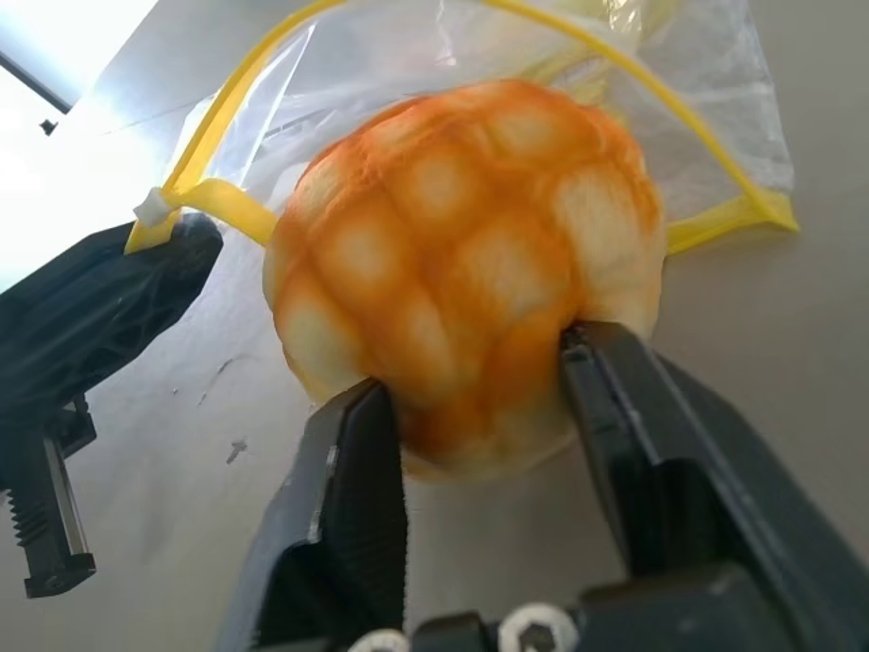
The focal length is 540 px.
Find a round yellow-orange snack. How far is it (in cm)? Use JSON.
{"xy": [484, 216], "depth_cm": 8.2}
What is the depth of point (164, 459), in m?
0.197
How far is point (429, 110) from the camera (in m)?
0.092
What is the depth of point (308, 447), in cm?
7.6
